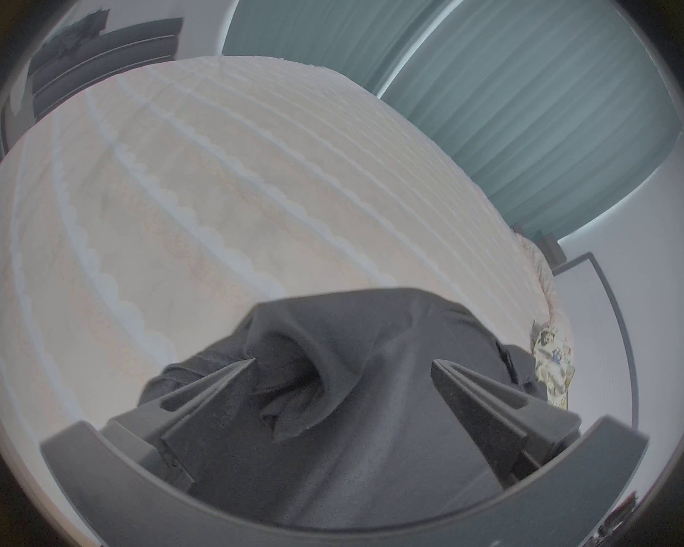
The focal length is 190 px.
From where this photo was taken, how far away is the surface at 231,307?
The camera is 4.4 inches from the surface at 231,307.
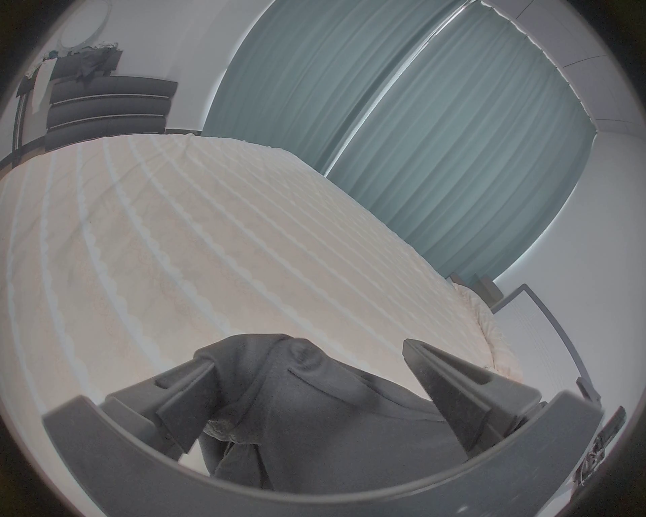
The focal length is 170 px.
From where this photo was taken, how far away is the surface at 378,372?
The camera is 9.6 inches from the surface at 378,372.
